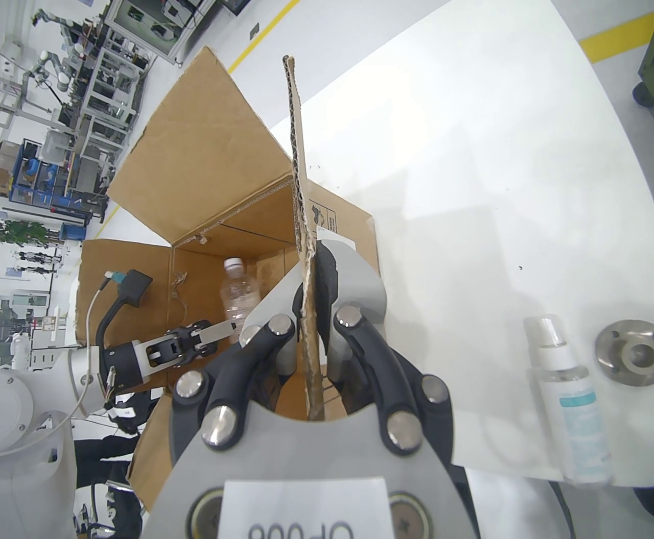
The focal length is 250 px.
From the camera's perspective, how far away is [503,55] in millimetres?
263

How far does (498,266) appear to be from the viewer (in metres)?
0.25

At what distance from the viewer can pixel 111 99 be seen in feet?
12.08

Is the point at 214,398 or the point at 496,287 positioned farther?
the point at 496,287

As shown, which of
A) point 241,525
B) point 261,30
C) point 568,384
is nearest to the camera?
point 241,525

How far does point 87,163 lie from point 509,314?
596.0cm

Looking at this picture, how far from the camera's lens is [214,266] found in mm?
433

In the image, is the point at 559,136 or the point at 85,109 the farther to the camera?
the point at 85,109

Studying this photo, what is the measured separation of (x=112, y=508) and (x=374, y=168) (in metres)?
2.16

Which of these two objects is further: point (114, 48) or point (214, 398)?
point (114, 48)

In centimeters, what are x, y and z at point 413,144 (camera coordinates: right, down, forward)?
(13.4, -16.0, 32.9)

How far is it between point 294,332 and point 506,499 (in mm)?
325

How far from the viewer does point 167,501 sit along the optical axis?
4.5 centimetres

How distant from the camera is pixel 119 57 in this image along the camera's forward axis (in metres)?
3.60

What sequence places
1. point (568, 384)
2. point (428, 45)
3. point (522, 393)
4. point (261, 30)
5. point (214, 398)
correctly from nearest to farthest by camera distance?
1. point (214, 398)
2. point (568, 384)
3. point (522, 393)
4. point (428, 45)
5. point (261, 30)

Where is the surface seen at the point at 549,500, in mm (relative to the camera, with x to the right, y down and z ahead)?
(225, 229, 196)

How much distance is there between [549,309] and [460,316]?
0.268 feet

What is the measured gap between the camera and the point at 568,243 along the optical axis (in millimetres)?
215

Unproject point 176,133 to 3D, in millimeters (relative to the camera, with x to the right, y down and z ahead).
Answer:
(-129, -118, 223)

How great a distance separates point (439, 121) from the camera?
308 millimetres

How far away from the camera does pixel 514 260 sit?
0.24 metres

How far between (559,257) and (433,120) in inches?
8.68

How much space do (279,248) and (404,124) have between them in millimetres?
272
